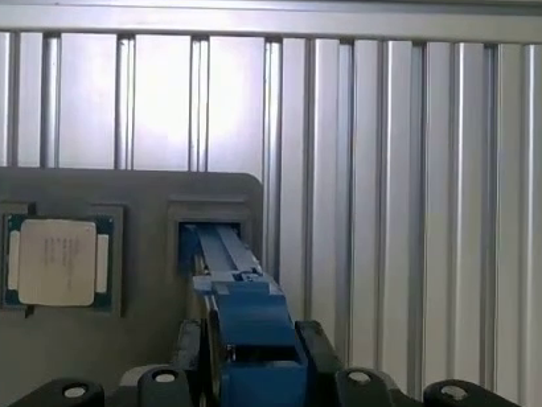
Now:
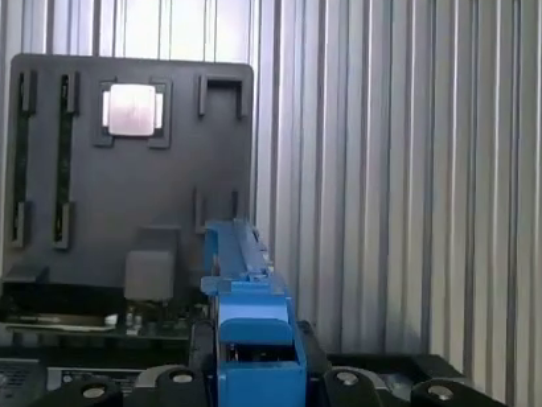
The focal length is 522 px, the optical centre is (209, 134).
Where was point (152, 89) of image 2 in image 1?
[92, 227]
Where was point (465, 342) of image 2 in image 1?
out of view
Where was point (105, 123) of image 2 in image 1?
[12, 285]
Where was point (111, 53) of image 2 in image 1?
[31, 159]
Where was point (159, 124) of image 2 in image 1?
[103, 287]
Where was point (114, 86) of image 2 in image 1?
[27, 223]
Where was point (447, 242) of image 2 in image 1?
out of view
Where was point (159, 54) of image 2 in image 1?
[108, 159]
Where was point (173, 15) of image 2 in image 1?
[132, 94]
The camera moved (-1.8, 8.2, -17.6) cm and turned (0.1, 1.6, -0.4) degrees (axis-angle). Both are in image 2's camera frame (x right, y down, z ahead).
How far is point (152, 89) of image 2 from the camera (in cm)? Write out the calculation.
In image 1: (92, 227)
Lens distortion: small
Without the rotation = (92, 227) rotated by (-0.1, -1.6, 0.4) degrees = (76, 228)
Shift in y = 228 − 89 = 139 px
Pixels from centre = 228 − 134 = 94 px
Depth = (focal length × move down − pixels from centre × move ahead) ÷ shift = (522 × 8.2 − 94 × (-17.6)) ÷ 139 = (4280.4 − (-1654.4)) ÷ 139 = 5934.8 ÷ 139 = 42.7 cm
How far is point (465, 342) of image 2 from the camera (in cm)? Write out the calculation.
In image 1: out of view, so can't triangulate
Estimated depth ≈ 45.8 cm
